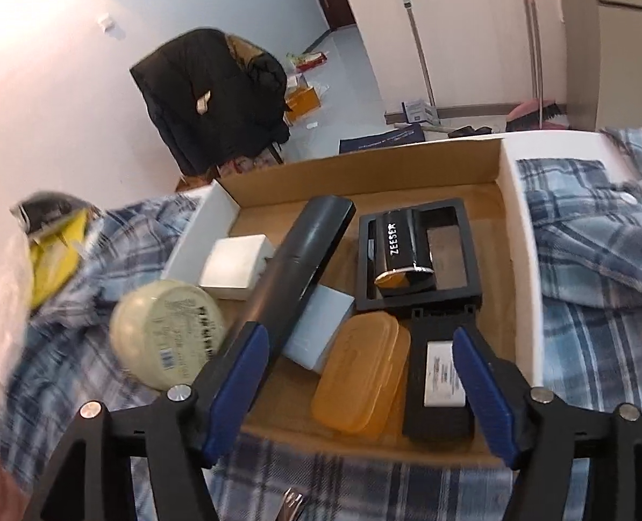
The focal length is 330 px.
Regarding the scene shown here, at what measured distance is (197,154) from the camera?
4.756 feet

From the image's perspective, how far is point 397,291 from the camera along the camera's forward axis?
171 mm

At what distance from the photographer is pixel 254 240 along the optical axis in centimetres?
24.4

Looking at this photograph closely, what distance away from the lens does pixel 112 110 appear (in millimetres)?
1451

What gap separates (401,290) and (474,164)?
0.340ft

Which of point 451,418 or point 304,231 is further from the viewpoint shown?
point 304,231

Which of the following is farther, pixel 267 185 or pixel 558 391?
pixel 267 185

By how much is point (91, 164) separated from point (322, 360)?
1820 mm

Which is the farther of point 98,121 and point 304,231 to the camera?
point 98,121

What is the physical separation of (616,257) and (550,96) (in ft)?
5.042

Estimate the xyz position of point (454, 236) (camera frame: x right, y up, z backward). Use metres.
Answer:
(0.079, 0.014, -0.186)

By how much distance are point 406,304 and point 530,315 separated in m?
0.066

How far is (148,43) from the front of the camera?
5.074ft

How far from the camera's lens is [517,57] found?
1.056 metres

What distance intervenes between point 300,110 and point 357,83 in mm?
493

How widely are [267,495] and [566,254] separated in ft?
0.716

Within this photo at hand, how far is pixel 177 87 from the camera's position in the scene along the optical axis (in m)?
1.185

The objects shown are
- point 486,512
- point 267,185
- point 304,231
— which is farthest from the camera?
point 267,185

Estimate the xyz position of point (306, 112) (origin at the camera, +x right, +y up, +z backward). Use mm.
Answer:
(-118, 1000, -2089)

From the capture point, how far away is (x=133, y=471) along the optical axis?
18.9 centimetres

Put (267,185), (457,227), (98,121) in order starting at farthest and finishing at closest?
1. (98,121)
2. (267,185)
3. (457,227)

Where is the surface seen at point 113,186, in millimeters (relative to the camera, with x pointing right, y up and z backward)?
(-1162, 387, -1540)

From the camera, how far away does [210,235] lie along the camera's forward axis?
0.276m
